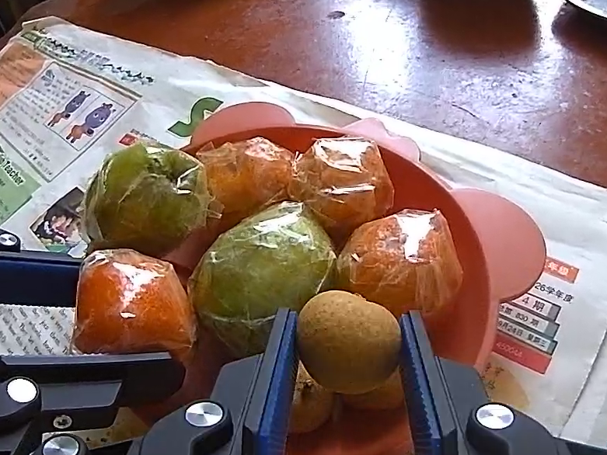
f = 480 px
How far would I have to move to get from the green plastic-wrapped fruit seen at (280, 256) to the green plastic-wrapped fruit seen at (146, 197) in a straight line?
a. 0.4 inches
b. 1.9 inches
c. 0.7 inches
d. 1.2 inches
b
